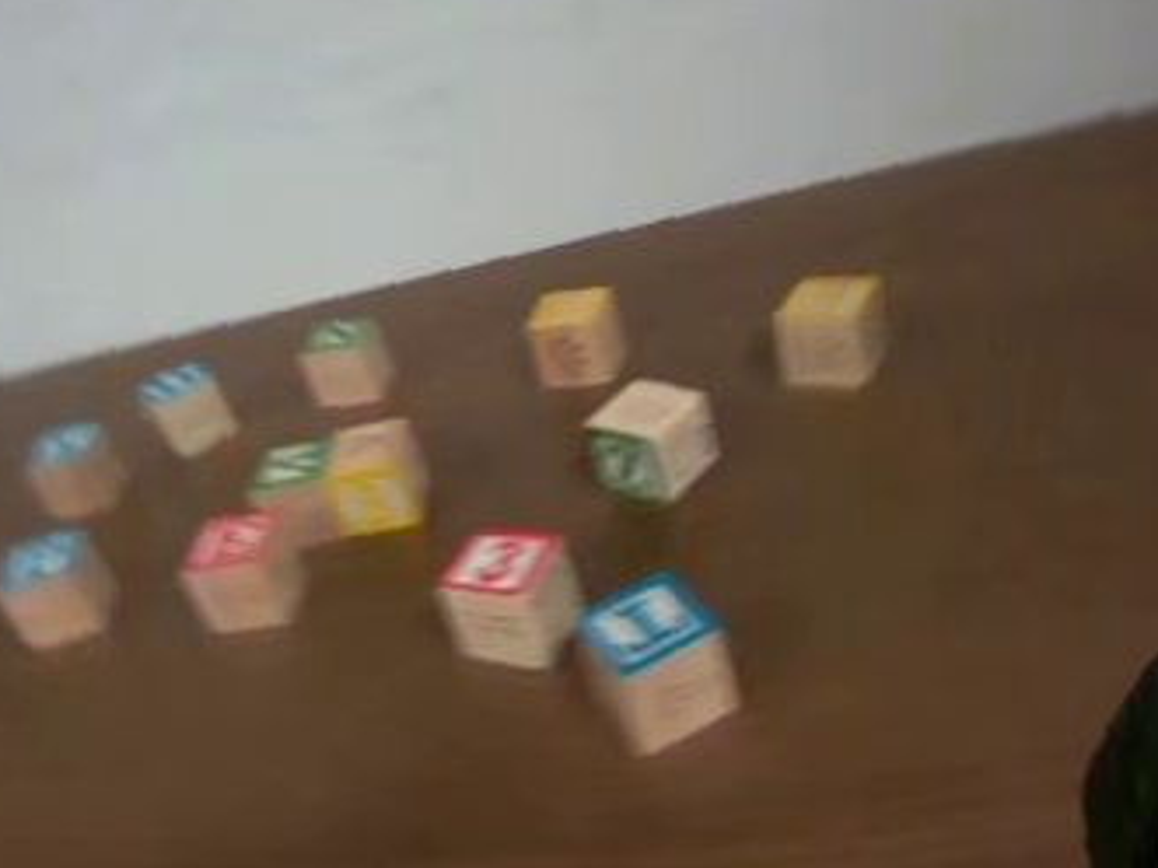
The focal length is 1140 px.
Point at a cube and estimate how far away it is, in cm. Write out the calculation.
Location: (655, 659)
Endpoints: (623, 594), (692, 732)
Apparent span = √((692 − 623)² + (732 − 594)²) = 154 px
True span ≈ 4.1 cm
Distance = focal length × true span / apparent span = 1140 × 4.1 / 154 = 30.4 cm
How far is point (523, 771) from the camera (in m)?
0.32
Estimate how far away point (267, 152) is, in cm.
61.8
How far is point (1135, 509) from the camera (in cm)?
33.7
